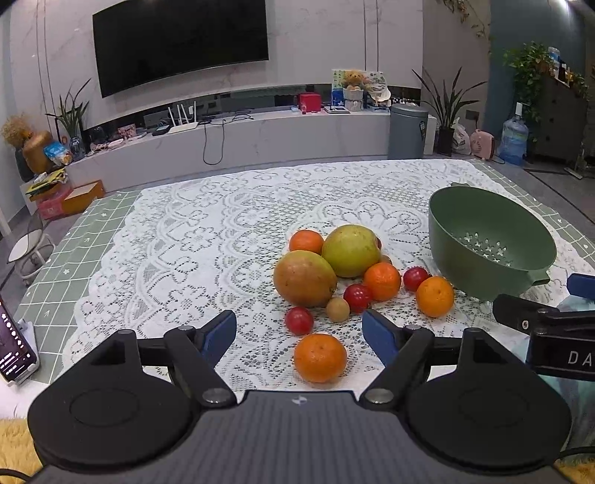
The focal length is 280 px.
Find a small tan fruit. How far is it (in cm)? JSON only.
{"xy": [337, 308], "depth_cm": 28.6}
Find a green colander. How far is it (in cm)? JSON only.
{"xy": [488, 244], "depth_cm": 37.8}
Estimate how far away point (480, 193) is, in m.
0.36
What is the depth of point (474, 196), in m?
0.37
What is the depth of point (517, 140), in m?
1.75
